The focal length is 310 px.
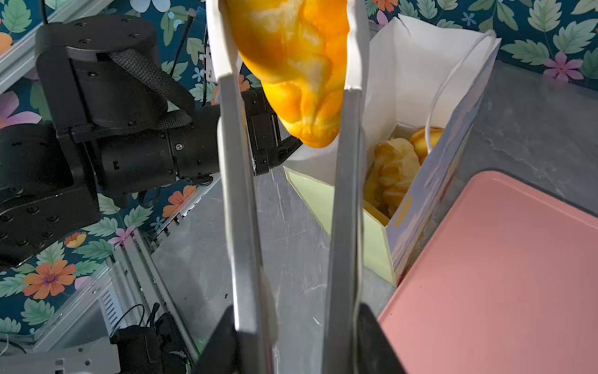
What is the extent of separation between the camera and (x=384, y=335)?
0.087 meters

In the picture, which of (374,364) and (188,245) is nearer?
(374,364)

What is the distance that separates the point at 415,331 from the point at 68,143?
0.446 meters

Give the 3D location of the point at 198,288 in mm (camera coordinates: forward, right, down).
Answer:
(614, -186, 172)

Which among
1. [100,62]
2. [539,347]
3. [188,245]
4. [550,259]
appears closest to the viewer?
[100,62]

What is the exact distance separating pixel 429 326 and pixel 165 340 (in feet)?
1.422

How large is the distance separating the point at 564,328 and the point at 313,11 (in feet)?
1.545

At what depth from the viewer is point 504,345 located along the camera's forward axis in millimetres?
415

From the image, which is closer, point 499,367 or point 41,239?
point 41,239

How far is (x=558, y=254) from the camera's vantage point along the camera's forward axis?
0.429m

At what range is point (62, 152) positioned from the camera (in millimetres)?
220

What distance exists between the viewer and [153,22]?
1.736ft

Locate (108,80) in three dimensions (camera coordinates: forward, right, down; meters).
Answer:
(0.186, -0.117, -0.062)

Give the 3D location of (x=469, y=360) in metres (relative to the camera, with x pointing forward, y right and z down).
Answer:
(0.423, 0.210, 0.197)

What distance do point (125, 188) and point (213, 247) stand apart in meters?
0.417

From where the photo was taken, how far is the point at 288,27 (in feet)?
0.400

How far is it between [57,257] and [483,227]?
778mm

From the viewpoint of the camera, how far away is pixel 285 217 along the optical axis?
60.8cm

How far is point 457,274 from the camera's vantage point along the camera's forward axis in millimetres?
461

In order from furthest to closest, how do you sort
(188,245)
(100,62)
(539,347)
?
(188,245), (539,347), (100,62)

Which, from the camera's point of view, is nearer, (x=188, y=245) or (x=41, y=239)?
(x=41, y=239)

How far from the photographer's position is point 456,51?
1.040 feet

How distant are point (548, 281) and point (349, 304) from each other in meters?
0.460
